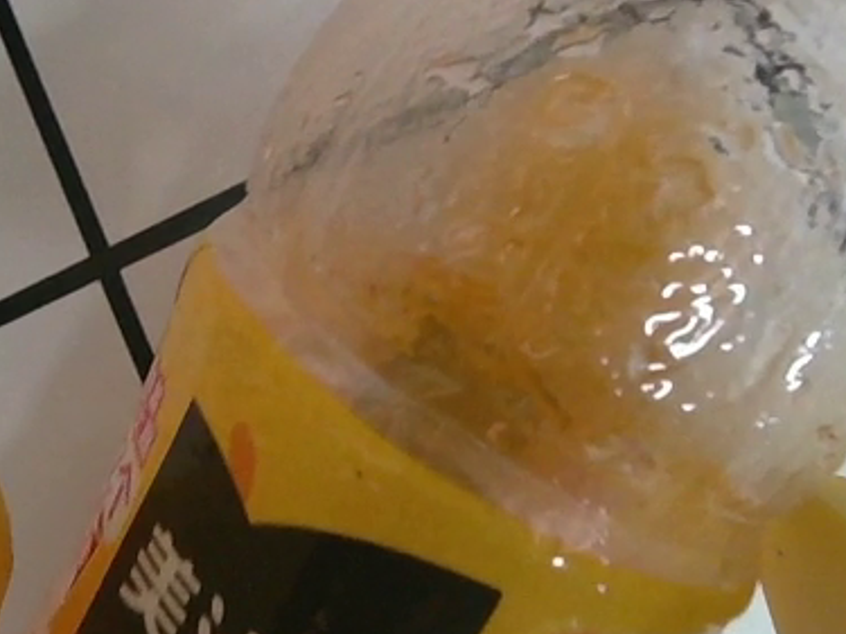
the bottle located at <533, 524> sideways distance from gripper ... 0.010 m to the right.
